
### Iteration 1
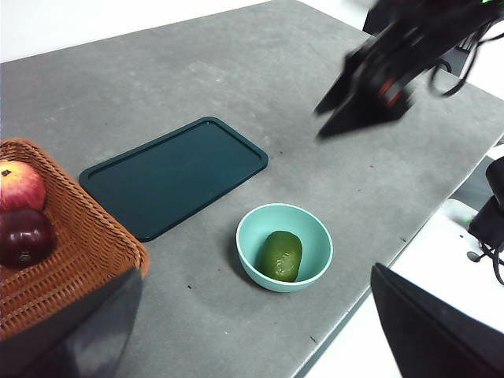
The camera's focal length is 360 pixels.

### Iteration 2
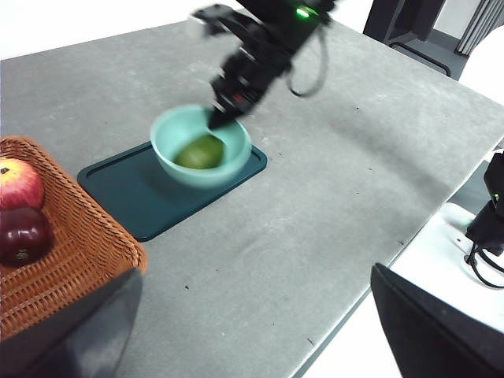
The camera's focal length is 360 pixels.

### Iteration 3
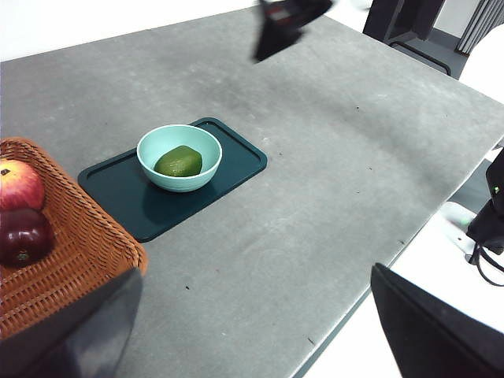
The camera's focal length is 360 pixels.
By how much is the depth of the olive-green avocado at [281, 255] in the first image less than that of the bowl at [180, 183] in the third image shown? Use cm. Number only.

6.6

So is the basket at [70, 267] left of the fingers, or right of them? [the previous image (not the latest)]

left

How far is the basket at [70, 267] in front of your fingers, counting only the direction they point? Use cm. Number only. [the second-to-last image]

25.6

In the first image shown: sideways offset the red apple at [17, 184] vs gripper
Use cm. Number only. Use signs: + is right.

-27.8

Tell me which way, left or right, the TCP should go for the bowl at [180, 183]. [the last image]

left

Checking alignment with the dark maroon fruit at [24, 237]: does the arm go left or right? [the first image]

left

